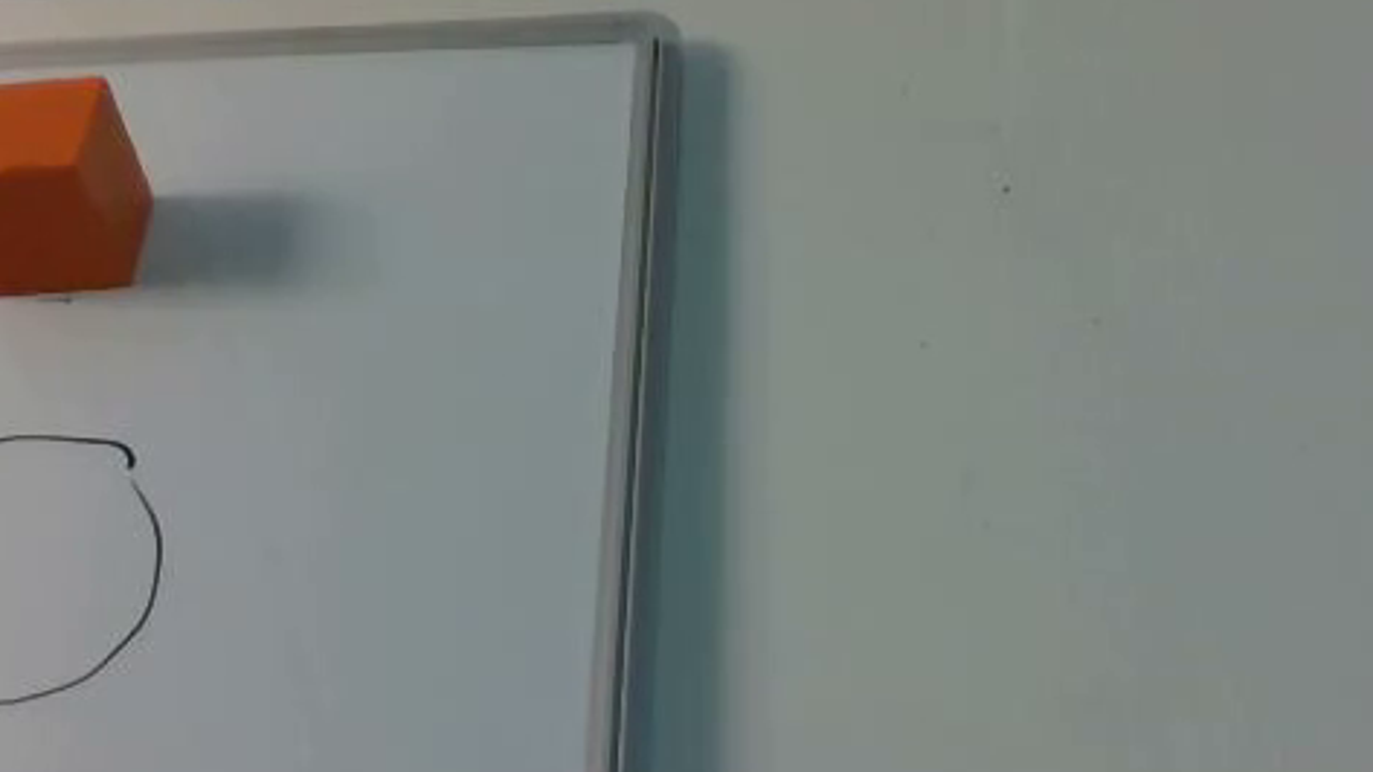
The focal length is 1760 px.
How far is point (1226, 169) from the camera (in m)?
0.589
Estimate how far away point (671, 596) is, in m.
0.493
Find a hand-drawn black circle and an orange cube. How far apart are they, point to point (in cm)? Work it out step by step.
Hand-drawn black circle: at (100, 442), depth ≈ 54.0 cm
Orange cube: at (36, 172), depth ≈ 55.1 cm
Offset in the image plane ≈ 8.7 cm
Depth offset = 55.1 − 54.0 = 1.1 cm
Distance = √(offset in the image plane² + depth offset²) = √(8.7² + 1.1²) = 8.8 cm
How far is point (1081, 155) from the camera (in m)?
0.600
